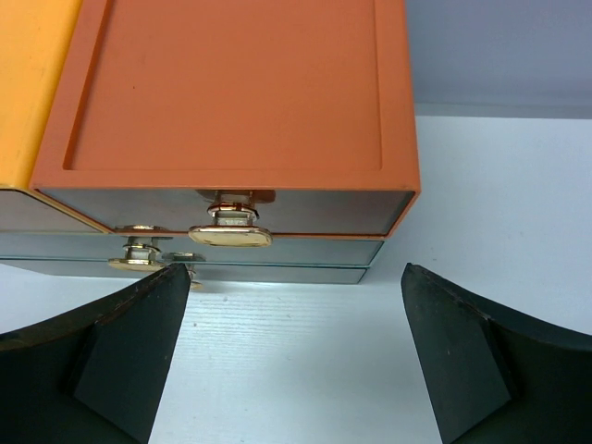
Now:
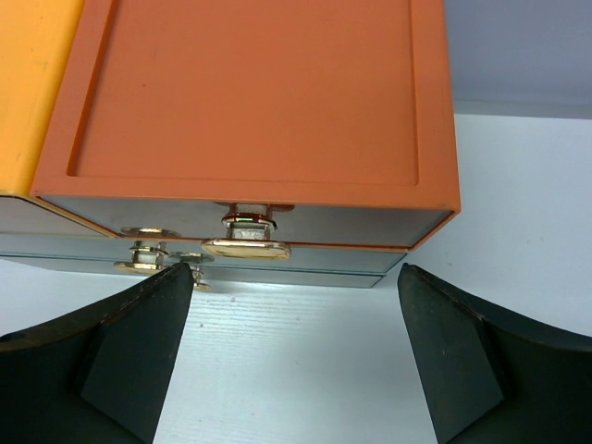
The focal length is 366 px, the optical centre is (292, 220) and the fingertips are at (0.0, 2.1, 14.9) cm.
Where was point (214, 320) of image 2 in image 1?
[207, 319]
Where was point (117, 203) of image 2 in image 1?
[111, 196]
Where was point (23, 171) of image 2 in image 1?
[23, 166]
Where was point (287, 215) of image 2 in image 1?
[268, 206]
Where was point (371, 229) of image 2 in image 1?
[346, 216]
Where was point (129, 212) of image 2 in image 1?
[122, 206]
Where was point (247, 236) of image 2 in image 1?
[231, 224]
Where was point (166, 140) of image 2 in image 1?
[155, 136]
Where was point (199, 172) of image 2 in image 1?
[185, 164]
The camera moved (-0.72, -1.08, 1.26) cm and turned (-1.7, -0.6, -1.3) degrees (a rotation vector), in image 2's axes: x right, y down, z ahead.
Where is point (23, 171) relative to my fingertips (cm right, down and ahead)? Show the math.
Same point in image 1: (23, 166)
Lens distortion: small
Corrected for the turn = (23, 166) rotated by (1.7, 0.6, 1.3) degrees = (29, 149)
Parallax in y = 149 − 171 = -22 px
Pixels from centre = 149 − 220 = -71 px
Depth = (focal length × move down − pixels from centre × move ahead) / parallax = (366 × (-1.08) − (-71) × 1.26) / (-22) = (-395.28 − (-89.46)) / (-22) = -305.82 / (-22) = 13.9 cm
Right of the camera ≈ -10.4 cm
Down from the camera ≈ -1.9 cm
From the fingertips = (right, down, depth) − fingertips = (-10.4, -1.9, 13.9) − (0.0, 2.1, 14.9) = (-10.4, -4.0, -1.0) cm
Between the fingers? no
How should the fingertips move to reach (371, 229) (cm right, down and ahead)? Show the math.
Same point in image 1: (346, 216)
Lens distortion: small
Corrected for the turn = (346, 216) rotated by (1.7, 0.6, 1.3) degrees = (350, 206)
Parallax in y = 206 − 229 = -23 px
Pixels from centre = 206 − 220 = -14 px
Depth = (focal length × move down − pixels from centre × move ahead) / parallax = (366 × (-1.08) − (-14) × 1.26) / (-23) = (-395.28 − (-17.64)) / (-23) = -377.64 / (-23) = 16.4 cm
Right of the camera = (x − centre x) × depth / focal length = (371 − 292) × 16.4 / 366 = 3.5 cm
Down from the camera = (y − centre y) × depth / focal length = (229 − 220) × 16.4 / 366 = 0.4 cm
From the fingertips = (right, down, depth) − fingertips = (3.5, 0.4, 16.4) − (0.0, 2.1, 14.9) = (3.5, -1.7, 1.5) cm
Between the fingers? no
